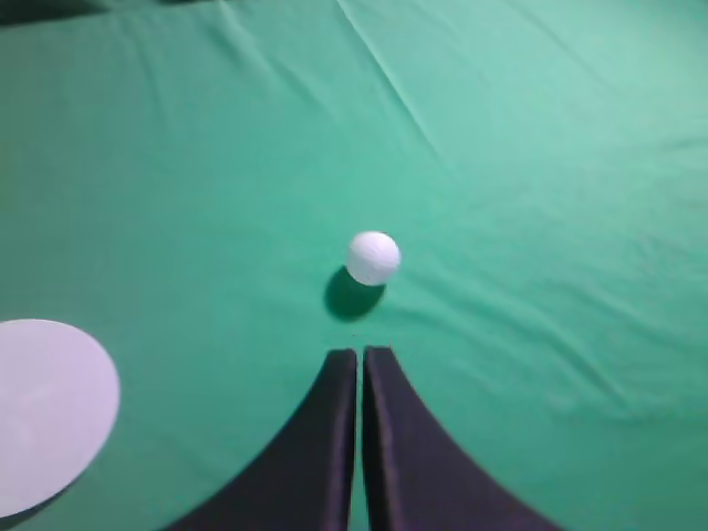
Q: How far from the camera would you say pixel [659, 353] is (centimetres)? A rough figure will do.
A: 41
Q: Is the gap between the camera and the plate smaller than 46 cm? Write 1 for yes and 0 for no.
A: 1
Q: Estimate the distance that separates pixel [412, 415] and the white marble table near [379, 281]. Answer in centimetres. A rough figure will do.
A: White marble table not found.
